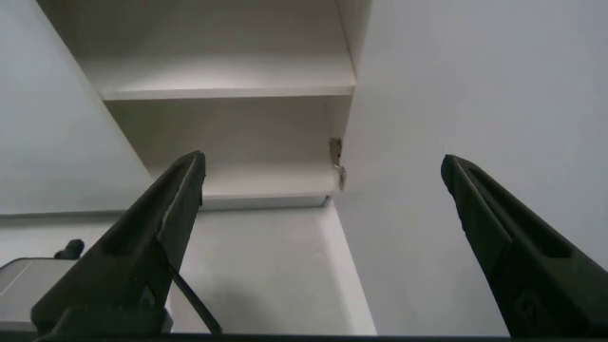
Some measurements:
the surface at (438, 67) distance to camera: 25.8 cm
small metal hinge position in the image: (334, 163)
